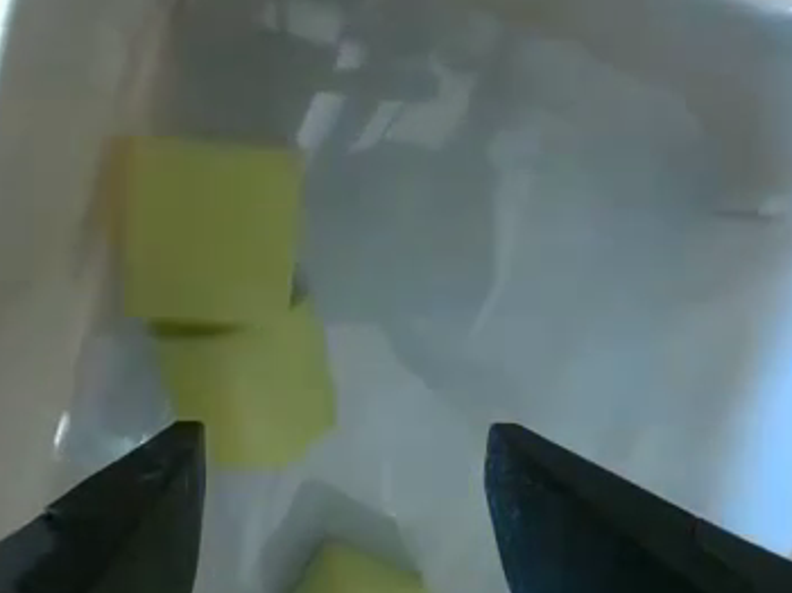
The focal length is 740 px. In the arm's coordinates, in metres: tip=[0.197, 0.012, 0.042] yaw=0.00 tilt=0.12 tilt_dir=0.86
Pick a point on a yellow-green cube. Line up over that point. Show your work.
Yellow-green cube: pixel (250, 374)
Spot straight below the gripper: (329, 382)
Error right in the picture ≈ -0.015 m
Error up in the picture ≈ 0.004 m
Picture right, in the arm's axes = (cos(yaw), sin(yaw)) = (cos(0.00), sin(0.00)) = (1.000, 0.000)
Picture up, in the arm's axes = (-sin(yaw), cos(yaw)) = (0.000, 1.000)
Move = error right * picture right + error up * picture up = -0.015 * (1.000, 0.000) + 0.004 * (0.000, 1.000) = (-0.015, 0.004) m
New position = tip + move = (0.197, 0.012) + (-0.015, 0.004) = (0.182, 0.016) m
Distance to move = sqrt((-0.015)^2 + 0.004^2) = 0.016 m
Lined up to begin with (within 0.02 m)? 0.016 < 0.02, so yes
